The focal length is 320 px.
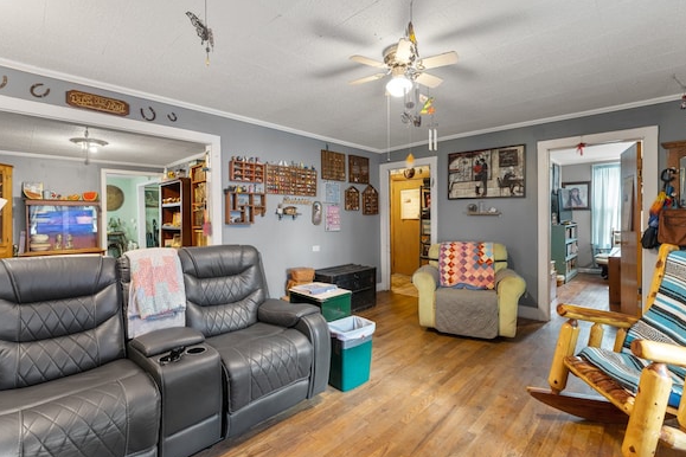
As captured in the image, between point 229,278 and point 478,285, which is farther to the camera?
point 478,285

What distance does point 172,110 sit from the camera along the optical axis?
3203 millimetres

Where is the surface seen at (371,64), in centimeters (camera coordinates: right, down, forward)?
(18, -104, 207)

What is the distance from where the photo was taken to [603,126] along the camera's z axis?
12.0 feet

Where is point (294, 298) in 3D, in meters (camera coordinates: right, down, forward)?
(-0.45, 0.65, 2.95)

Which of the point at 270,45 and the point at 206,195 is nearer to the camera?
the point at 270,45

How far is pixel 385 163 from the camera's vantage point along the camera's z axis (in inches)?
218

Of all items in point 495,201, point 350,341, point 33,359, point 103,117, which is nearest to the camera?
point 33,359

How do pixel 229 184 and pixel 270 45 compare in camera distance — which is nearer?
pixel 270 45

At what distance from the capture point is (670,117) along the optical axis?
130 inches

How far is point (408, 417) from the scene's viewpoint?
208 cm

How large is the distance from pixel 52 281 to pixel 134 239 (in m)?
5.96

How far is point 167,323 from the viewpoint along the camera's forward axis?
205cm

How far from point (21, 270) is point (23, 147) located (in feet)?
14.5

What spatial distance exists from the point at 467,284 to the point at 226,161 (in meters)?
3.04

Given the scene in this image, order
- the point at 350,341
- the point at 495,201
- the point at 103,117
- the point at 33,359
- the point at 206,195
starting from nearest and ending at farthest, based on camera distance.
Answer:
the point at 33,359 < the point at 350,341 < the point at 103,117 < the point at 206,195 < the point at 495,201

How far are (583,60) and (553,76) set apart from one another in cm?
27

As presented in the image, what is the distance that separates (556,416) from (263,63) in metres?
3.16

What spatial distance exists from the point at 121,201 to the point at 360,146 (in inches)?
208

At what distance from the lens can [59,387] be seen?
1.45 m

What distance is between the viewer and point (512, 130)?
4.22 m

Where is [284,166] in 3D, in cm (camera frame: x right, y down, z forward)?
(-76, -81, 420)

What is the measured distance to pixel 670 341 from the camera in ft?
6.38
